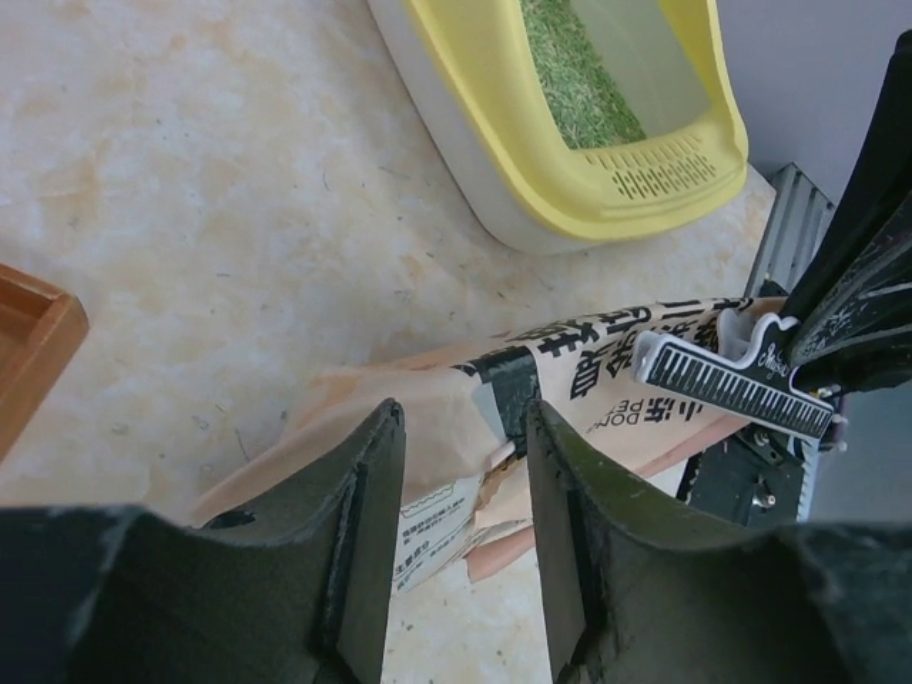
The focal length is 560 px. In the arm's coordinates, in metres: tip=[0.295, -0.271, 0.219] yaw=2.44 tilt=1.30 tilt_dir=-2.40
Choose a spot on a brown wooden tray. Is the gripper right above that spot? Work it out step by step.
Brown wooden tray: pixel (43, 319)
Going straight down, the gripper lands at: (435, 434)
Gap right in the picture ≈ -0.143 m
Gap up in the picture ≈ 0.065 m
Picture right, in the arm's axes = (cos(yaw), sin(yaw)) = (cos(2.44), sin(2.44)) = (-0.764, 0.645)
Picture up, in the arm's axes = (-sin(yaw), cos(yaw)) = (-0.645, -0.764)
Move = gap right * picture right + gap up * picture up = -0.143 * (-0.764, 0.645) + 0.065 * (-0.645, -0.764) = (0.067, -0.142) m
Goal = tip + move = (0.295, -0.271) + (0.067, -0.142) = (0.362, -0.413) m
Distance to move = sqrt(0.067^2 + (-0.142)^2) = 0.157 m
Lined up (within 0.02 m)? 0.157 >= 0.02, so no
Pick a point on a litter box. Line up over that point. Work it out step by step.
Litter box: pixel (549, 198)
Going straight down, the gripper lands at: (435, 434)
Gap right in the picture ≈ 0.110 m
Gap up in the picture ≈ 0.187 m
Picture right, in the arm's axes = (cos(yaw), sin(yaw)) = (cos(2.44), sin(2.44)) = (-0.764, 0.645)
Picture up, in the arm's axes = (-sin(yaw), cos(yaw)) = (-0.645, -0.764)
Move = gap right * picture right + gap up * picture up = 0.110 * (-0.764, 0.645) + 0.187 * (-0.645, -0.764) = (-0.205, -0.072) m
Goal = tip + move = (0.295, -0.271) + (-0.205, -0.072) = (0.090, -0.343) m
Distance to move = sqrt((-0.205)^2 + (-0.072)^2) = 0.217 m
Lined up before moving (within 0.02 m)? 0.217 >= 0.02, so no
